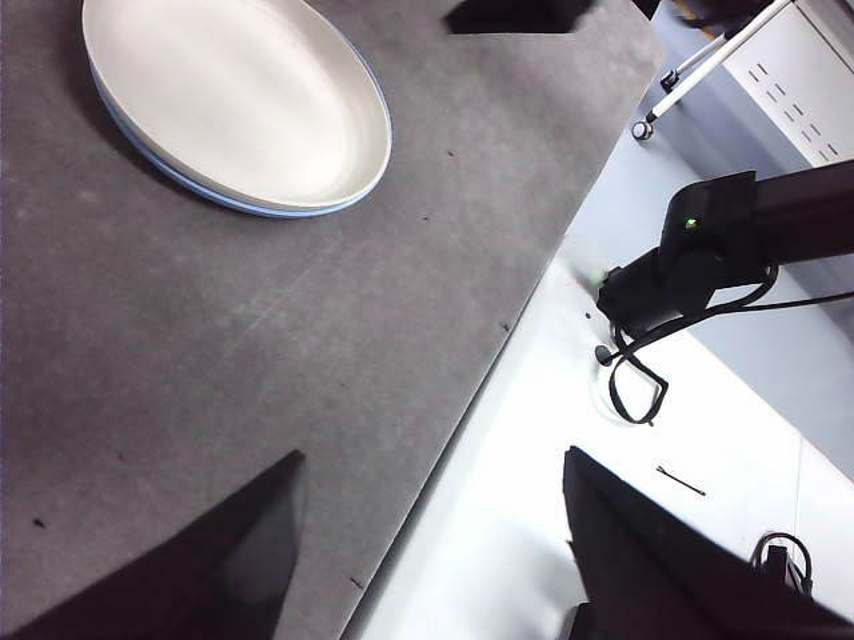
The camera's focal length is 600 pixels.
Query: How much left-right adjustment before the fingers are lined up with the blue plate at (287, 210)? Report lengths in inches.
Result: Around 4 in left.
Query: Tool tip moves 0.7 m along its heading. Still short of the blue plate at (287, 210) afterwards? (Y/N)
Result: N.
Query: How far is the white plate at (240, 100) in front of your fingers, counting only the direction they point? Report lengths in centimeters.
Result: 34 cm more.
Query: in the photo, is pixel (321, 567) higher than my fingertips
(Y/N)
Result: N.
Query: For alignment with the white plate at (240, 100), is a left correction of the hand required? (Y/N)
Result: Y.
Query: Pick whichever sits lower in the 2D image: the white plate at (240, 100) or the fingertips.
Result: The fingertips are lower in the 2D image.
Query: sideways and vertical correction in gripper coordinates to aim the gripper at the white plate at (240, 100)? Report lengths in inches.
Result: Go 5 in left and 3 in up.
